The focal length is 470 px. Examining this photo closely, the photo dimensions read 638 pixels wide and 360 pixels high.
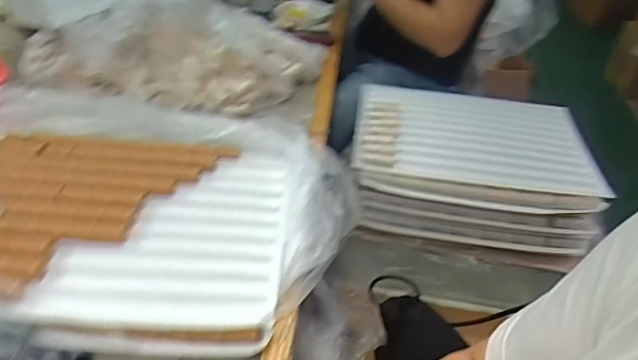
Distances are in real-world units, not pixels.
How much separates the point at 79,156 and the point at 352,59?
2.693ft

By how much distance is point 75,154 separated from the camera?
2.170 ft

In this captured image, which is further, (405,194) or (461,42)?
(461,42)

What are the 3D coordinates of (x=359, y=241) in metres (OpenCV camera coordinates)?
(0.081, 0.123, 0.944)

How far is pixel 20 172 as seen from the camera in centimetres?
62.1

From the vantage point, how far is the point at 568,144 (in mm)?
936

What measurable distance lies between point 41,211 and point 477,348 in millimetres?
517

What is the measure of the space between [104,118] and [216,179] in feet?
0.690

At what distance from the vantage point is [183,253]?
547 millimetres

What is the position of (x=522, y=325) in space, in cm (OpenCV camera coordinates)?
(13.9, 9.9, 32.0)

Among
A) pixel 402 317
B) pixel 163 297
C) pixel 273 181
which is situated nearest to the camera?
pixel 163 297

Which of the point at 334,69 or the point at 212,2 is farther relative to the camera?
the point at 334,69

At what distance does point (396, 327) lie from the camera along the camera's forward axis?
730 mm

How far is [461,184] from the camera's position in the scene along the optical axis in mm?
845

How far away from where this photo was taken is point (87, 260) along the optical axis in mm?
533

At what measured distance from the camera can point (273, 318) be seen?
482 millimetres

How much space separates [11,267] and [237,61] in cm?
51.6

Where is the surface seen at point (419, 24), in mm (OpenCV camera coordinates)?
(239, -370, 1112)

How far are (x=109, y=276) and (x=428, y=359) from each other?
499mm

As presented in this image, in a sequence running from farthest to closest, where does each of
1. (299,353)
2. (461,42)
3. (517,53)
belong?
(517,53)
(461,42)
(299,353)

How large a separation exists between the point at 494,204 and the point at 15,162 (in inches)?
29.87

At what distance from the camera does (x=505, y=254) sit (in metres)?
0.908
